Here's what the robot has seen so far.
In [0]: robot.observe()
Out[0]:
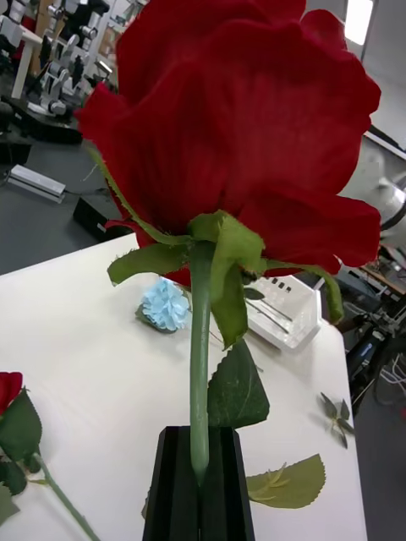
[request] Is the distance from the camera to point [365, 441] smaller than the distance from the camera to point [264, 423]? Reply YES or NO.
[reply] NO
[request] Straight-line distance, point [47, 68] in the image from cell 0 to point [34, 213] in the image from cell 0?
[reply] Approx. 218 cm
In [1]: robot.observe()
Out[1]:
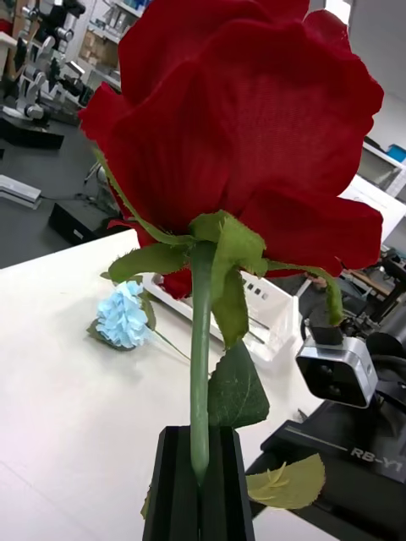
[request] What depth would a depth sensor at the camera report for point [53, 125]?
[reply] Approx. 448 cm
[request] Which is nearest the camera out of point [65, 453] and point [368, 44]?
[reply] Point [65, 453]
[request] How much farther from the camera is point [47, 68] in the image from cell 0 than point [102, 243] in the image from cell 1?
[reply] 255 cm
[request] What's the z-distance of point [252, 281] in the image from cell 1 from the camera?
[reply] Approx. 97 cm
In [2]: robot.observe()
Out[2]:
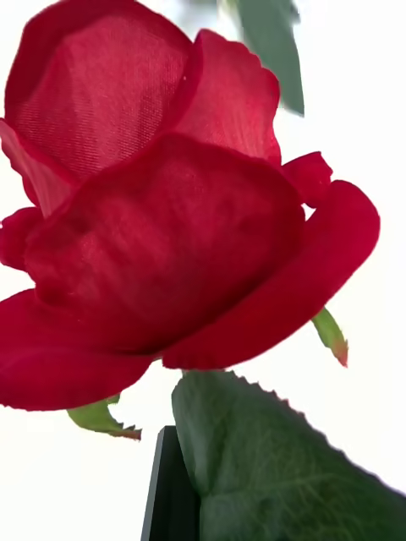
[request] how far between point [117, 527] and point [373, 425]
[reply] Approx. 21 cm
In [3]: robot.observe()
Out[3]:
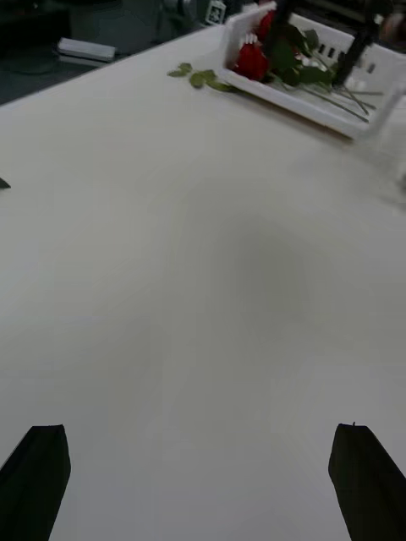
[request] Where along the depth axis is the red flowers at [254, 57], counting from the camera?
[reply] Approx. 66 cm
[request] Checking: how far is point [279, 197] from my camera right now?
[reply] Approx. 51 cm
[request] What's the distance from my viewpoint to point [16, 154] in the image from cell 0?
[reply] Approx. 254 cm
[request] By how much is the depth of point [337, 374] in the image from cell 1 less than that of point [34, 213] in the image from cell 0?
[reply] 200 cm
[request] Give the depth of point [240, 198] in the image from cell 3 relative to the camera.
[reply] Approx. 49 cm
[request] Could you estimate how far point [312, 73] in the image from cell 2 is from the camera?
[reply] Approx. 24 cm
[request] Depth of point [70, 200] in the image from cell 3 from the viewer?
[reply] Approx. 43 cm
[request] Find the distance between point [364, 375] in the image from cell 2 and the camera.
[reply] Approx. 26 cm
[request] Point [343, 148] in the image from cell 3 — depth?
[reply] Approx. 65 cm
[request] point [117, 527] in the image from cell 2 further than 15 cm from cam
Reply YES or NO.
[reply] YES
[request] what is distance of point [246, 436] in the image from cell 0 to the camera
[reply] Approx. 55 cm
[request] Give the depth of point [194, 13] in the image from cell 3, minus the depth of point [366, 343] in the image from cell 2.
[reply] 161 cm
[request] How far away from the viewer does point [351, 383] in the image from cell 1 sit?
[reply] Approx. 21 cm
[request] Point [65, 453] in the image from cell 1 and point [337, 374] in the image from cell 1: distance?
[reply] Approx. 35 cm
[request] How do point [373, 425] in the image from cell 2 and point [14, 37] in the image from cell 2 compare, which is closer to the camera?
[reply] Point [14, 37] in the image from cell 2
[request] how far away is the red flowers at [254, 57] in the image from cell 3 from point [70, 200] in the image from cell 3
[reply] Approx. 49 cm
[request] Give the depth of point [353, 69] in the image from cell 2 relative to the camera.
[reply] Approx. 25 cm
